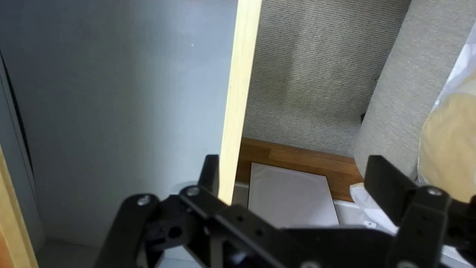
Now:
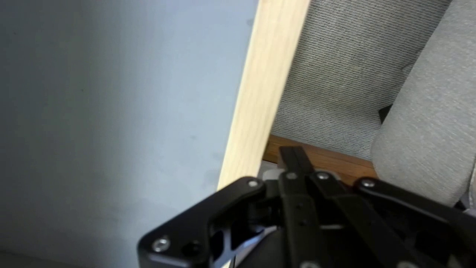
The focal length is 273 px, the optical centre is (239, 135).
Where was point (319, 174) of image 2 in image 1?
on the gripper
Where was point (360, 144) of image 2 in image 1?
[350, 146]
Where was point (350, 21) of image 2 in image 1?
[327, 45]
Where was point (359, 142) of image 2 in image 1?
[348, 144]
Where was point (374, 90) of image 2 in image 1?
[355, 99]
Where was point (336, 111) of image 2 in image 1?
[325, 119]
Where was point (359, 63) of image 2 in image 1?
[338, 78]
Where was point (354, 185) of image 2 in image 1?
on the gripper
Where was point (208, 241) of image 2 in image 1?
on the gripper
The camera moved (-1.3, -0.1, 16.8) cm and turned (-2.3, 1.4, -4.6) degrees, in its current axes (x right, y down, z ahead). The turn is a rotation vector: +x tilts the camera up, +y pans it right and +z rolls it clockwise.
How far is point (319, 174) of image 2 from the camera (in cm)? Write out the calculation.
Same point in image 1: it moves with the camera, so can't triangulate
Depth by eye ≈ 12.9 cm
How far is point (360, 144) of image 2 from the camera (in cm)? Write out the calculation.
Same point in image 1: (350, 146)
Lens distortion: small
Without the rotation = (350, 146) rotated by (2.3, -1.4, 4.6) degrees = (341, 143)
Shift in x = 341 - 360 = -19 px
Pixels from centre = 341 - 239 = 102 px
Depth = (focal length · move right - pixels from centre · move ahead) / shift = (273 · (-1.3) - 102 · 16.8) / (-19) = (-354.9 - 1713.6) / (-19) = -2068.5 / (-19) = 108.9 cm
